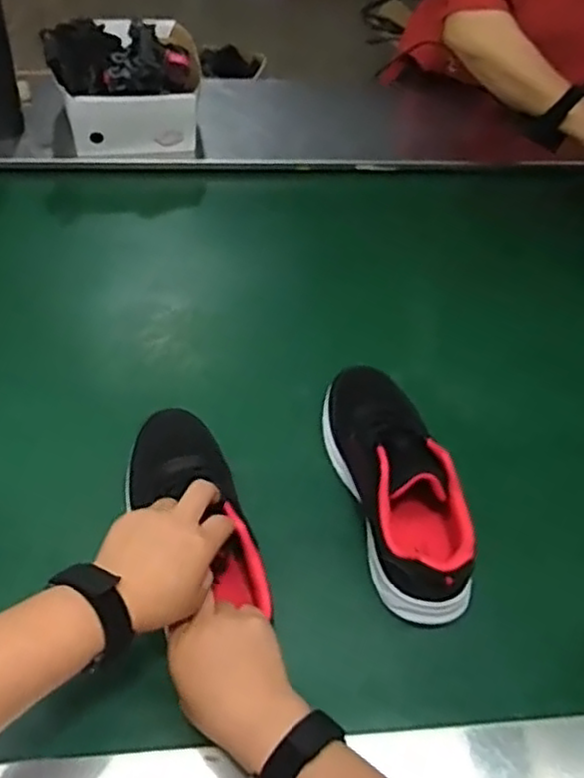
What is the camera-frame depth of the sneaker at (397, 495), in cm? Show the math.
Opposite edges: (357, 365), (450, 623)
Physical size parallel to the image plane ≈ 25.7 cm
Size in the image = √((450 − 357)² + (623 − 365)²) = 274 px
Focal length ≈ 710 px
Distance from the camera = focal length × physical size / size in the image = 710 × 25.7 / 274 = 66.6 cm
